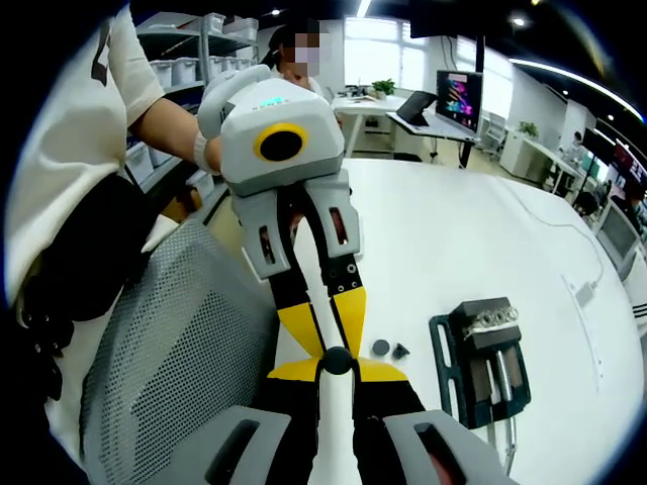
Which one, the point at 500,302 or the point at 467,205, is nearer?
the point at 500,302

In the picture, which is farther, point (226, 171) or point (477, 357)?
point (477, 357)

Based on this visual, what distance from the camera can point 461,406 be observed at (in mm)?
155

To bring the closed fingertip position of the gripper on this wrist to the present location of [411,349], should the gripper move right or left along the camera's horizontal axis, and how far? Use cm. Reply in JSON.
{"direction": "right", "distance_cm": 8.4}

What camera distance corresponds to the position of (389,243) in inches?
12.95

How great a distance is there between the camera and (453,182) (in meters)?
0.488

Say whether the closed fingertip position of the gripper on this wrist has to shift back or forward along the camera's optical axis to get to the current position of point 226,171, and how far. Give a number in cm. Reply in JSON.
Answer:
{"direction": "back", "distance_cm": 2.9}

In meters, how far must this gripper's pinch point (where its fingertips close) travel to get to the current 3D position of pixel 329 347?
0.102

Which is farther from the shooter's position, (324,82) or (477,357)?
(324,82)

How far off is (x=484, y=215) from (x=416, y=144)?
256.5cm

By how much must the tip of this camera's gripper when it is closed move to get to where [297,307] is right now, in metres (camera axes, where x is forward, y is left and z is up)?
(0.000, 0.025, 0.031)

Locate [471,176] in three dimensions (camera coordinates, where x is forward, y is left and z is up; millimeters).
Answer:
(529, -427, 247)

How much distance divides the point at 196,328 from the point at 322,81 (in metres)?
4.268

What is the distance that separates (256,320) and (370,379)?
190 millimetres

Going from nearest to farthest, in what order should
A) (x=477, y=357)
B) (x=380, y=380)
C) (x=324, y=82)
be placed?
(x=380, y=380)
(x=477, y=357)
(x=324, y=82)

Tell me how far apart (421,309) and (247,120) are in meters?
0.260

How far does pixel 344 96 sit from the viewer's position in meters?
2.577

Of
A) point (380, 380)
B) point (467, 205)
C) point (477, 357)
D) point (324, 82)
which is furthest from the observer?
point (324, 82)

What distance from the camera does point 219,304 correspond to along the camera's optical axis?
0.198m

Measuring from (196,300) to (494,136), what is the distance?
4384 mm

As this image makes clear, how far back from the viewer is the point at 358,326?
4.87 inches

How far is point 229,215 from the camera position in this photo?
1670mm

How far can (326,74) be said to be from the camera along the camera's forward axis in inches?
111.37

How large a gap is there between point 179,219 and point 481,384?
170.7cm

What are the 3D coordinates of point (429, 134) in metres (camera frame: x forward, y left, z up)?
(0.525, -0.289, 0.366)

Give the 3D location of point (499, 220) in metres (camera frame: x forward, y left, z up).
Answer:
(0.377, -0.380, 0.081)

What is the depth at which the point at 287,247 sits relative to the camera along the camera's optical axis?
0.450 feet
